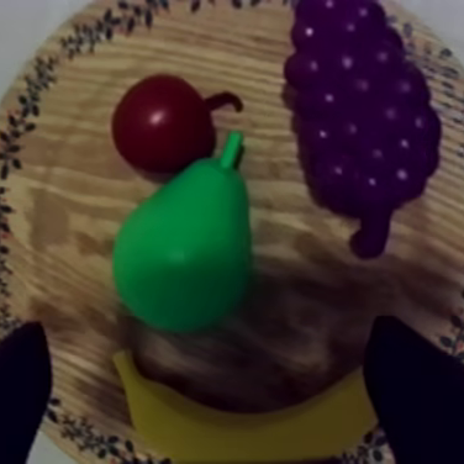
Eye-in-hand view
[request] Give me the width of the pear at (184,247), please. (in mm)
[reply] 62 millimetres, roughly.
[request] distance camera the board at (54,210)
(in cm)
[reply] That's 28.4 centimetres.
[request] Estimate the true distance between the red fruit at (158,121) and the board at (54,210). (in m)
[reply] It's about 0.102 metres.
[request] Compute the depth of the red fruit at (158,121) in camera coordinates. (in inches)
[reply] That's 8.7 inches.
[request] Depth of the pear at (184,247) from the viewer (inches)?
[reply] It's about 8.0 inches away.
